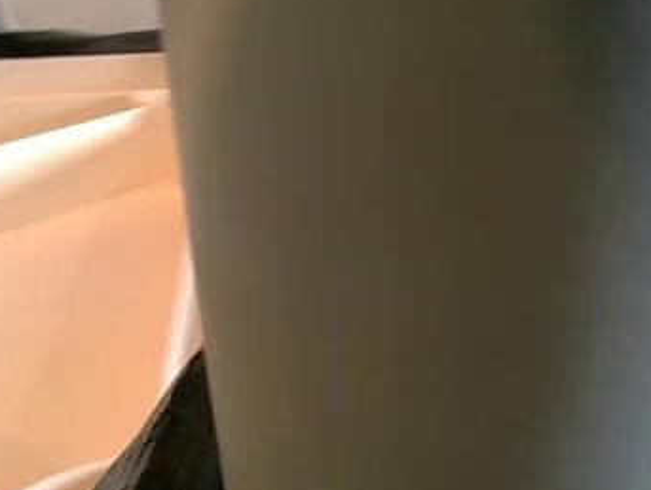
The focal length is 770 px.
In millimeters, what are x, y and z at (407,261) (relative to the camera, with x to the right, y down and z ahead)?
(6, 1, 52)

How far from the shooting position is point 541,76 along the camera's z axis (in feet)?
0.15

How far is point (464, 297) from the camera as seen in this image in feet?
0.17

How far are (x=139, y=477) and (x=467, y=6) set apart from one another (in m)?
0.05

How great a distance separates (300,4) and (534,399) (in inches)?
1.22

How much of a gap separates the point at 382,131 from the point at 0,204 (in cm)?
31.1

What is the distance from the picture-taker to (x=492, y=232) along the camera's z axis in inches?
1.96

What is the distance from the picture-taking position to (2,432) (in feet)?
0.69

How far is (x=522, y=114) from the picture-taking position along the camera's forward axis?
0.05 meters

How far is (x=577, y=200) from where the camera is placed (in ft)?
0.16

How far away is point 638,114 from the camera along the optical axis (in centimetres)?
4.6

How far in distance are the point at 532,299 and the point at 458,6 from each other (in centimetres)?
2.0

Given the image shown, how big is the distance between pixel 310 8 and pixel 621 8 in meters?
0.02

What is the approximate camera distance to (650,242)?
49mm

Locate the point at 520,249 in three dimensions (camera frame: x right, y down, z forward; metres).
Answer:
(0.013, 0.000, 0.050)

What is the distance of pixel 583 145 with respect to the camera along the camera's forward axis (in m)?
0.05

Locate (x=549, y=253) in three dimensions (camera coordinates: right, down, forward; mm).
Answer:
(15, 1, 50)
